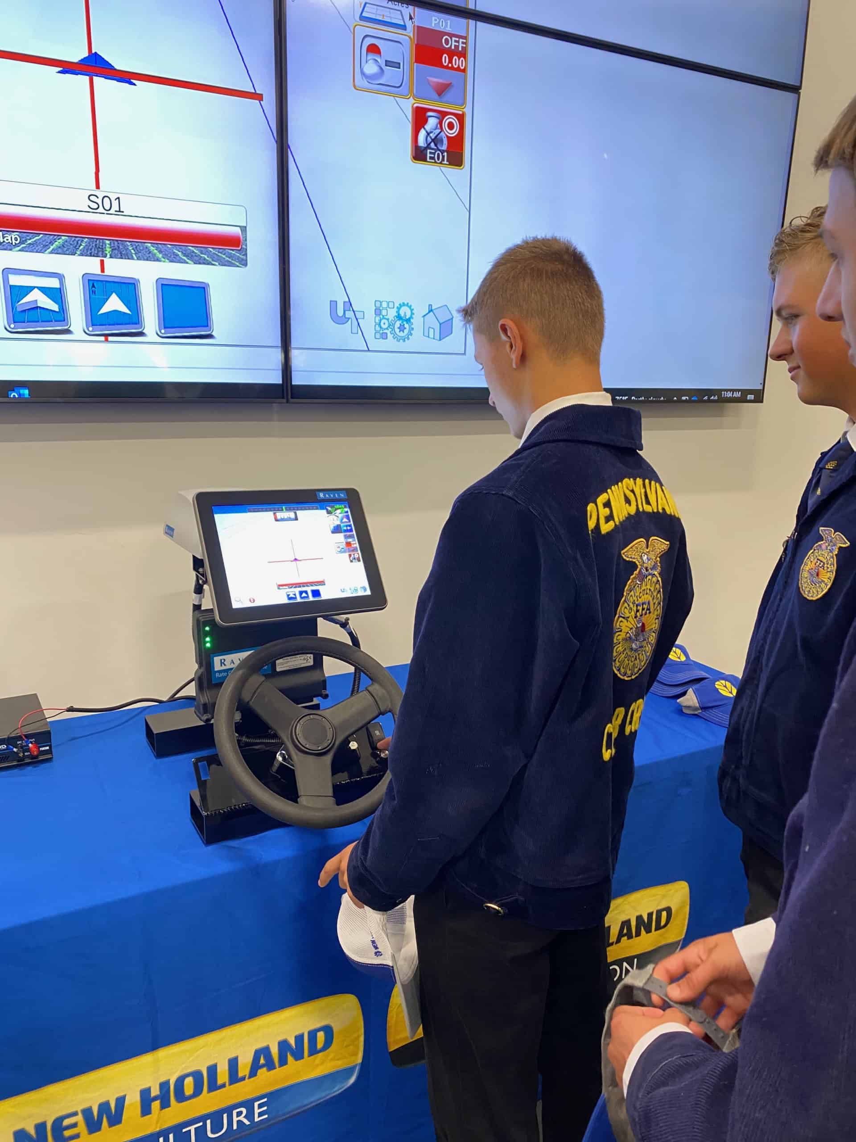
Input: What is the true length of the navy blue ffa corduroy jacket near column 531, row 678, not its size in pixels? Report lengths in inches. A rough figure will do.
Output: 24 inches.
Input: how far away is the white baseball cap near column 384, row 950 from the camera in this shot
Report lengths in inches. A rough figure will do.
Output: 52 inches.
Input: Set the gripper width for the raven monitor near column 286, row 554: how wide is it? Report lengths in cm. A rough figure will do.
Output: 28 centimeters.
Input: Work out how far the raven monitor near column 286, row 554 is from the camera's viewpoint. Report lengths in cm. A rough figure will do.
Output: 155 centimeters.
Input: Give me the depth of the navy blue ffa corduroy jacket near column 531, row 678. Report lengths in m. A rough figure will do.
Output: 1.17 meters.
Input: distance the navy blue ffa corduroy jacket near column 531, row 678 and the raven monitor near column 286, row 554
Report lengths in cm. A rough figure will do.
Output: 54 centimeters.
